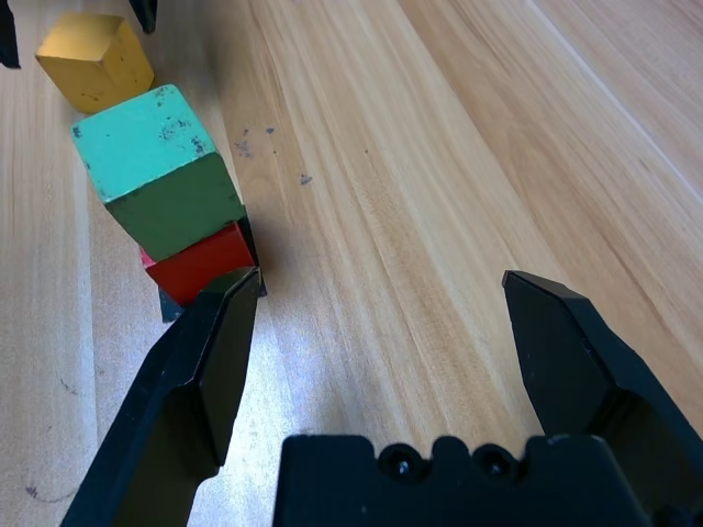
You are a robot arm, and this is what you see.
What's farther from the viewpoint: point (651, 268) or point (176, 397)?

Looks like point (651, 268).

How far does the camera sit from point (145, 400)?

Its depth is about 7.9cm.

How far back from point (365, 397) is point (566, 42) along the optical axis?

Estimated 10.8cm.

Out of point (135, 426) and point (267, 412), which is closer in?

Point (135, 426), it seems.

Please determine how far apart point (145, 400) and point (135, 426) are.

The distance is about 0.6cm.

